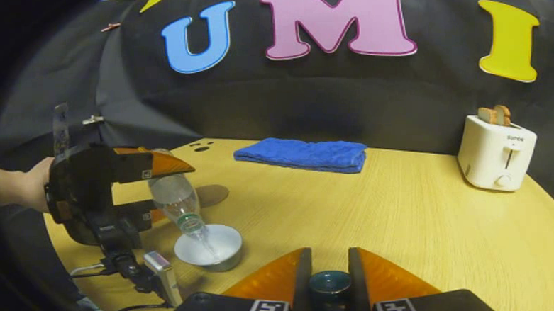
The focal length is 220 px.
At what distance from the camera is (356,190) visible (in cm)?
36.9

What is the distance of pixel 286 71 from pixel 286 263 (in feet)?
1.775

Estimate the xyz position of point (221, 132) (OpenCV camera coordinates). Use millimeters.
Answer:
(-222, -104, 821)

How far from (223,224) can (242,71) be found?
489 mm

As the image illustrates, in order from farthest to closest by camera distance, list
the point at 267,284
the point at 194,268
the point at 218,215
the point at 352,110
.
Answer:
the point at 352,110 → the point at 218,215 → the point at 194,268 → the point at 267,284

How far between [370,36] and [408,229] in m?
0.456

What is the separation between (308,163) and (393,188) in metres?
0.208

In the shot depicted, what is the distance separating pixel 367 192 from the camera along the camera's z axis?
0.358 m

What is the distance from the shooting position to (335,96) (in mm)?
531

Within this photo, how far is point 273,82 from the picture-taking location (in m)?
0.581

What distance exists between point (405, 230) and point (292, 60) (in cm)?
50.6

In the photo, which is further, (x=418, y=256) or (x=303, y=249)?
(x=418, y=256)

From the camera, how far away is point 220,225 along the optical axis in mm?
257

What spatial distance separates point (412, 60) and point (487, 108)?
0.803 ft

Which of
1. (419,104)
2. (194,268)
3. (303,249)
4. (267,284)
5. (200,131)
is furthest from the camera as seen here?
(200,131)

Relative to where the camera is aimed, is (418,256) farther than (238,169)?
No

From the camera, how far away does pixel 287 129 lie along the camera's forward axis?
0.673 metres

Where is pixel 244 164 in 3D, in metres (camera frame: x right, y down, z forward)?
(-0.090, 0.024, 0.582)

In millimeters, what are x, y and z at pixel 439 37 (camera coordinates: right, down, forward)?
(325, -330, 290)

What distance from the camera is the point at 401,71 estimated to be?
0.401 meters

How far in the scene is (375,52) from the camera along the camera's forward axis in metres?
0.399

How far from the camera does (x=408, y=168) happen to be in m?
0.422

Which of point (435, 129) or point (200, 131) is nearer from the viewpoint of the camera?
point (435, 129)
